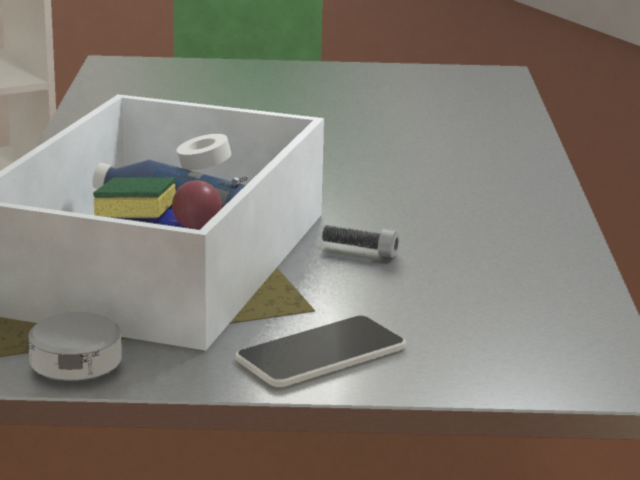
[INFO] depth reading for the ball located at <195, 204>: 1.5 m
[INFO] the sponge located at <134, 197> z distance from camera: 1.5 m
[INFO] depth of the phone located at <319, 351>: 1.4 m
[INFO] the bolt located at <364, 239> depth from viewpoint: 1.6 m
[INFO] distance from camera to the spot at pixel <390, 78>: 2.3 m
